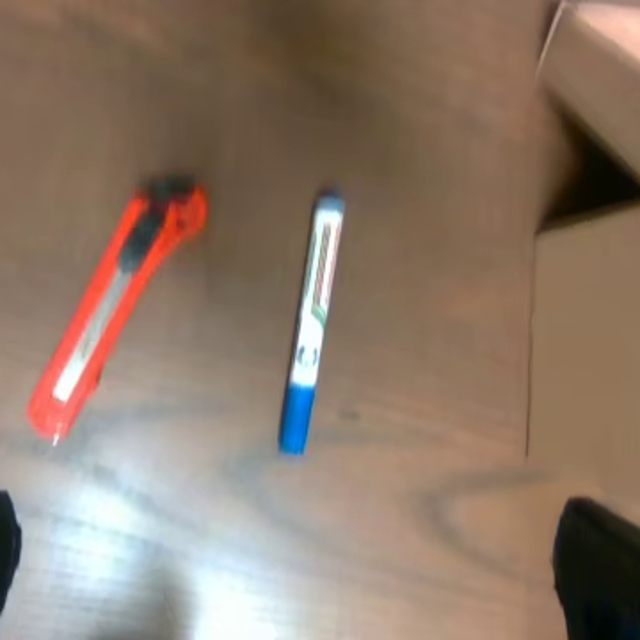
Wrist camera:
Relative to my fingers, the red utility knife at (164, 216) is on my left.
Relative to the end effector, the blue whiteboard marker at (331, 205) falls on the right.
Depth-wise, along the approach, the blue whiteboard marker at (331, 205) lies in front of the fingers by 240 millimeters.
